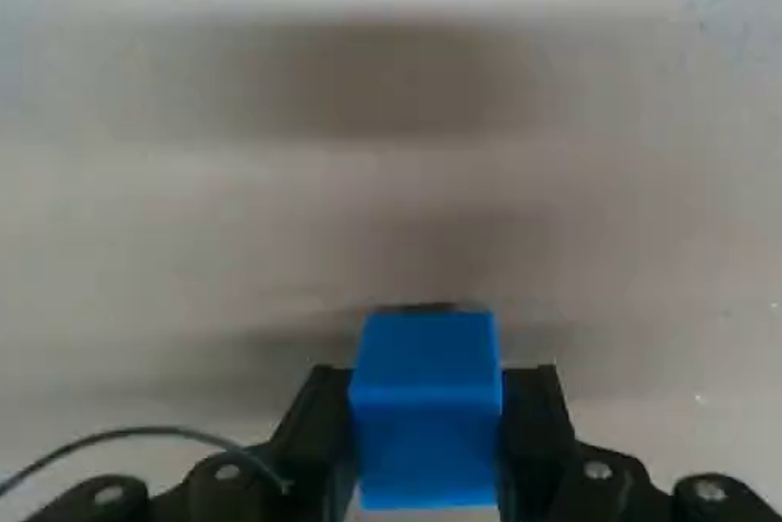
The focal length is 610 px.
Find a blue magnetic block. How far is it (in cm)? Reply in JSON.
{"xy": [427, 410], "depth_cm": 12.5}
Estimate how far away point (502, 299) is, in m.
0.175
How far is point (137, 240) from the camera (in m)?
0.157
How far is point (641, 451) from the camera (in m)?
0.201
